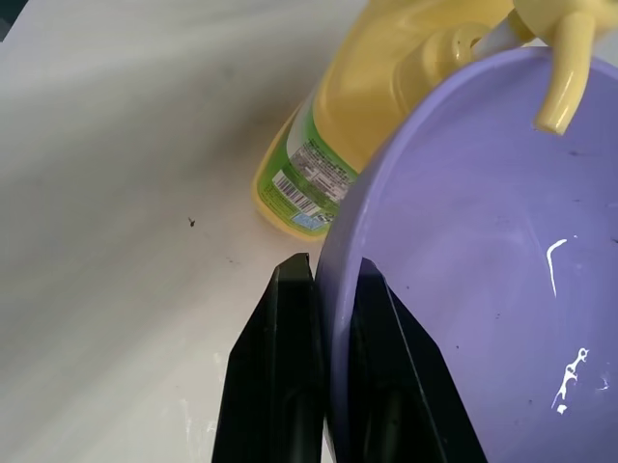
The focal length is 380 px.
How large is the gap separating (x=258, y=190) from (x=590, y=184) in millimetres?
155

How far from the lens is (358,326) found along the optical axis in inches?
2.54

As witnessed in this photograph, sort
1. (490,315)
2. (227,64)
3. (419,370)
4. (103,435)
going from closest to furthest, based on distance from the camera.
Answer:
(419,370)
(490,315)
(103,435)
(227,64)

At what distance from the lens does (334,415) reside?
64 mm

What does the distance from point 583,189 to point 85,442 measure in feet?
0.862

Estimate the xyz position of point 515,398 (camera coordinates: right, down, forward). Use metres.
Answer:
(0.079, 0.063, 0.141)

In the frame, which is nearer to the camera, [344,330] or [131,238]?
[344,330]

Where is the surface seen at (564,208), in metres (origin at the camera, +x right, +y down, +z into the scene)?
(0.095, -0.008, 0.138)

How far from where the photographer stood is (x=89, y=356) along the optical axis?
0.706ft

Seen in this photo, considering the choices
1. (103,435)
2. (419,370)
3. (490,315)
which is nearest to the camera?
(419,370)

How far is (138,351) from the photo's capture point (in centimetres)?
22.4

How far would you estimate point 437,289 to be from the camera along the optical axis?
0.129 metres

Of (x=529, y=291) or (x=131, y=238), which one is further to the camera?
(x=131, y=238)

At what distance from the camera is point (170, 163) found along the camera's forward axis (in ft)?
0.822

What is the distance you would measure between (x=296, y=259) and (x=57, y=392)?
19.9cm

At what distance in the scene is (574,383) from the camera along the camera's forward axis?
0.485 ft

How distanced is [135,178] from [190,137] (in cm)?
4.7

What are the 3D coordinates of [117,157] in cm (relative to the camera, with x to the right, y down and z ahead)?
(-11.9, -4.7, 24.2)

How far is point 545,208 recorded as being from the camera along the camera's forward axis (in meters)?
0.138

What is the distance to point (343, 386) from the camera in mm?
65

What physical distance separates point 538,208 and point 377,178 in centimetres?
10.1

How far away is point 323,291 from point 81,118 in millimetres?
238
